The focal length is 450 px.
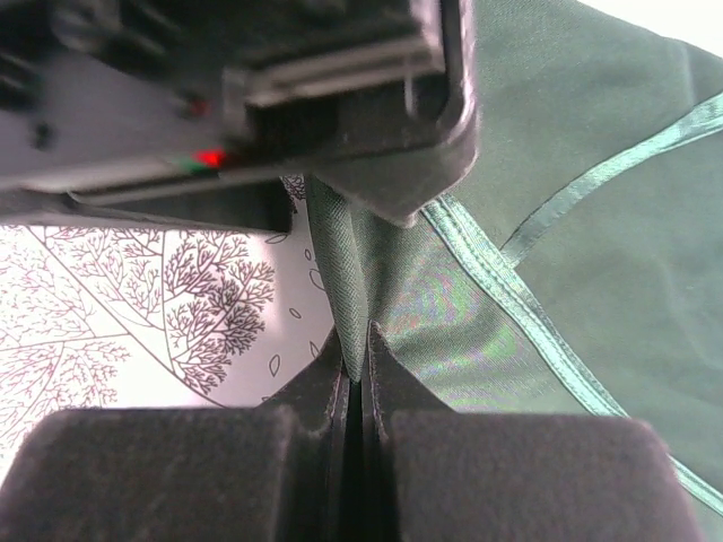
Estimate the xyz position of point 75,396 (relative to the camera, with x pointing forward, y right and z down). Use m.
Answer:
(0.130, -0.085, 0.036)

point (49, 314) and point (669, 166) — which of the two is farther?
point (669, 166)

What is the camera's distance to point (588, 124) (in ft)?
0.578

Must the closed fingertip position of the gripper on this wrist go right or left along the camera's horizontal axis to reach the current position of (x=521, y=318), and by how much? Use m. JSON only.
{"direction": "right", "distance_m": 0.064}

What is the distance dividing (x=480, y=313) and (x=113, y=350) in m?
0.127

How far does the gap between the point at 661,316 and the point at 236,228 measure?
181mm

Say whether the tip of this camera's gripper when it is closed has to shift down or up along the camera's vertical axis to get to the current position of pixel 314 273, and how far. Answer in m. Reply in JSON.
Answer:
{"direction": "up", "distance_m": 0.020}

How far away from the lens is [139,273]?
0.136 m

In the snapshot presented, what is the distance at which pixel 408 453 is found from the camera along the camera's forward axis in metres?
0.032

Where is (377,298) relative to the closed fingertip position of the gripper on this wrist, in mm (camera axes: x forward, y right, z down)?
(13, 7, -11)

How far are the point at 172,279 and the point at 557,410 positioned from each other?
156mm

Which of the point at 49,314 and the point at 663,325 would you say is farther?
the point at 663,325

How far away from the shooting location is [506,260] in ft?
0.570

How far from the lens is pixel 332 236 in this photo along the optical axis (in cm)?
14.0

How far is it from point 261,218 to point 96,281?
54 mm

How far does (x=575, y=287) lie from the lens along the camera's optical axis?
0.598 feet

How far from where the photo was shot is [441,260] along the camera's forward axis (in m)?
0.166

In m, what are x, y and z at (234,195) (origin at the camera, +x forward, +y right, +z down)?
(0.118, -0.034, -0.021)

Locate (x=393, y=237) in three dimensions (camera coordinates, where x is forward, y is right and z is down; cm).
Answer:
(16.2, 1.2, -1.4)

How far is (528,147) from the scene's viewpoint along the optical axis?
173 mm

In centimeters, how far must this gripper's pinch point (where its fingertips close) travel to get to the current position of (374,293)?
1.9

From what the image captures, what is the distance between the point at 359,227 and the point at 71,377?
0.335 feet

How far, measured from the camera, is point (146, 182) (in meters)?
0.061

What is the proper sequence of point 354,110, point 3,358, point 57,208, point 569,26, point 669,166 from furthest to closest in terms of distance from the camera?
point 669,166
point 569,26
point 3,358
point 57,208
point 354,110

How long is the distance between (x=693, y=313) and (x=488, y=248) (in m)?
0.105

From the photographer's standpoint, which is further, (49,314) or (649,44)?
(649,44)

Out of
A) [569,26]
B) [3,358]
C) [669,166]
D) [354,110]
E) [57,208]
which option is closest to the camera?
[354,110]
